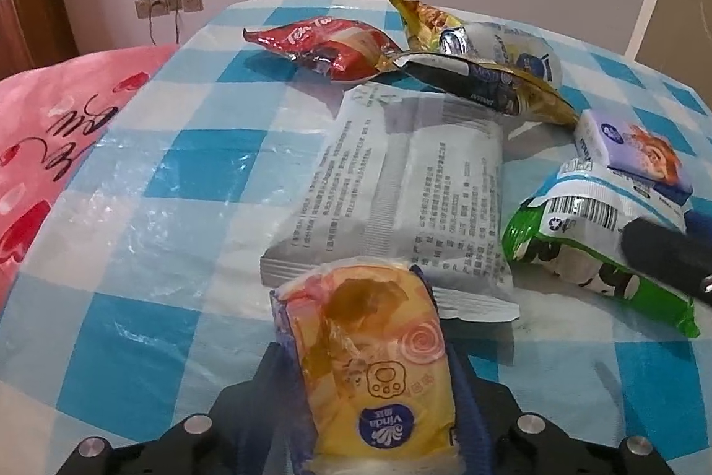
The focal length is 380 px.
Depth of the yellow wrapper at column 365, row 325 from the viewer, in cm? around 12.0 cm
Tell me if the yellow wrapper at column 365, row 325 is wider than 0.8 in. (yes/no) yes
